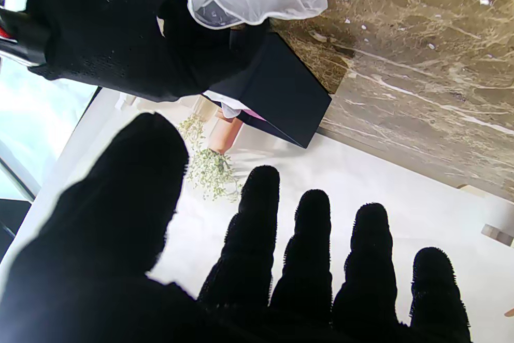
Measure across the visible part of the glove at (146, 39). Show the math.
Real size ~ 13.0 cm
Edges: (49, 39), (262, 39)
Size in the image = 262 - 49 = 213 px
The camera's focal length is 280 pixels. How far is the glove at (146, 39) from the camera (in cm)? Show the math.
Depth = focal length * real size / size in the image = 280 * 13.0 / 213 = 17.1 cm
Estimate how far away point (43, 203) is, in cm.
105.0
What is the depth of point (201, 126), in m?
0.821
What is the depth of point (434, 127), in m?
0.302
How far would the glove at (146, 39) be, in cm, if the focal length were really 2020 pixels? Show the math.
Depth = focal length * real size / size in the image = 2020 * 13.0 / 213 = 123.3 cm
